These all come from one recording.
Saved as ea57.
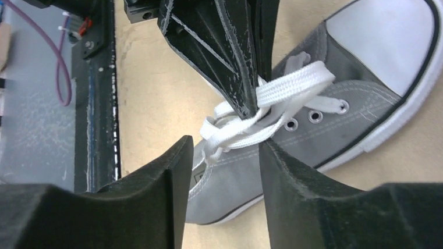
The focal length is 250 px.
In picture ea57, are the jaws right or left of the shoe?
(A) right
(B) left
B
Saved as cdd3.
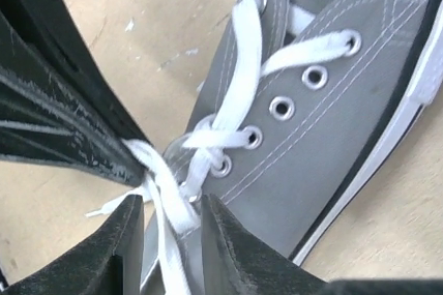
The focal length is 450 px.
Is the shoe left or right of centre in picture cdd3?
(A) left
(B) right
B
